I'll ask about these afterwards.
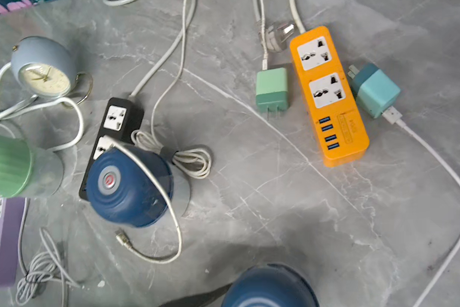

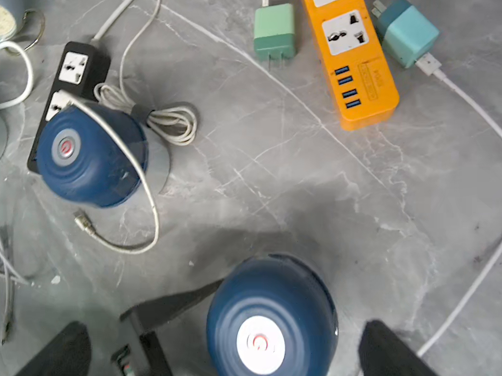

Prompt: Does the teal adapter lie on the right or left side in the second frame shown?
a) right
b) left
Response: a

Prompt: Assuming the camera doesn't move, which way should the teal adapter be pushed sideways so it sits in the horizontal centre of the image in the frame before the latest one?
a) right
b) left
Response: b

